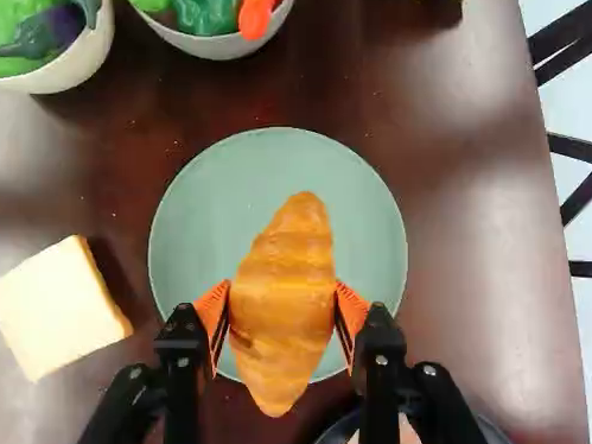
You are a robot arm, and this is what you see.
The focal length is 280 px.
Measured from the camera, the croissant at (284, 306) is 14.8cm away.
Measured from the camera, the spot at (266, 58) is 31.6cm away.
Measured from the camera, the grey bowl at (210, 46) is 25.9cm away.
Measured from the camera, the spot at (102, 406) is 9.7cm away.
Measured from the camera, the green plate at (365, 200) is 29.6cm away.
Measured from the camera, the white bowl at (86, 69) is 26.9cm away.
